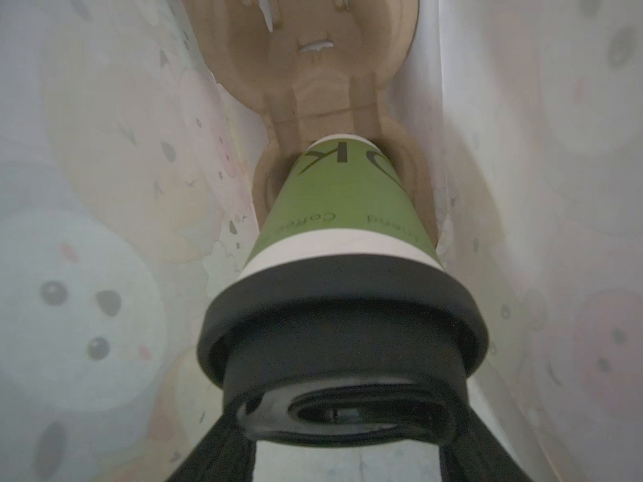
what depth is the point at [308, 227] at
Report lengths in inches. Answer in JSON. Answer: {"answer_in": 3.0}
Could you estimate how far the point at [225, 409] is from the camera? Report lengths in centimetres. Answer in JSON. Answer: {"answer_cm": 6.9}
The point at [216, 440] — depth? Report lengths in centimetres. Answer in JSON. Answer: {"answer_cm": 6.8}
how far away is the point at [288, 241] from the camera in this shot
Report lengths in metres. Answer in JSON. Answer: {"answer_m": 0.073}
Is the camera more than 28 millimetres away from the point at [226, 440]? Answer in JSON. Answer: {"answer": true}
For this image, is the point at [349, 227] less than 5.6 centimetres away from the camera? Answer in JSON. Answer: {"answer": false}
